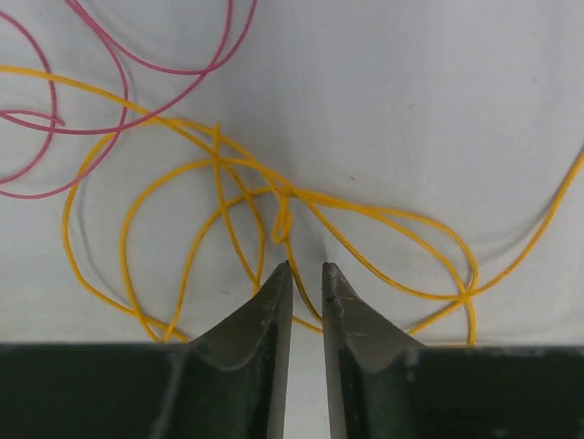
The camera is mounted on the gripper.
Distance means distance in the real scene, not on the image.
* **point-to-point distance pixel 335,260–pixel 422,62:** 77 millimetres
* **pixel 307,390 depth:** 171 millimetres
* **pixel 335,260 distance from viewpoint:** 157 millimetres
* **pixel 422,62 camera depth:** 140 millimetres
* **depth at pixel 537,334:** 160 millimetres
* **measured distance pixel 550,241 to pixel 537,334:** 38 millimetres
